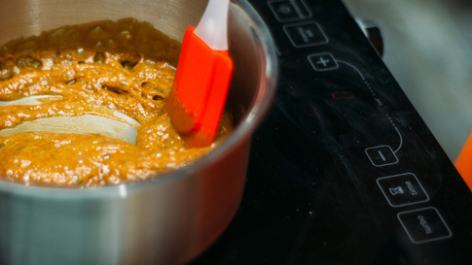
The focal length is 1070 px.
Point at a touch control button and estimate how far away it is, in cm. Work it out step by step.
Pixel: (402, 189)
Edges: (376, 182), (427, 195)
Apparent span = sqrt((427 - 376)^2 + (195 - 182)^2) = 53 px
Real span: about 2.4 cm
Distance = focal length * real span / apparent span = 1070 * 2.4 / 53 = 48.5 cm
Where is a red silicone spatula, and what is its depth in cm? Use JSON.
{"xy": [205, 64], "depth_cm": 47.5}
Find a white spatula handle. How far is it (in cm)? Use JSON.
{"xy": [219, 4], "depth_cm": 46.7}
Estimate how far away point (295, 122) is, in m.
0.514
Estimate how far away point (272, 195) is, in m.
0.481
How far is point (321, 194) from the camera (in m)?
0.479
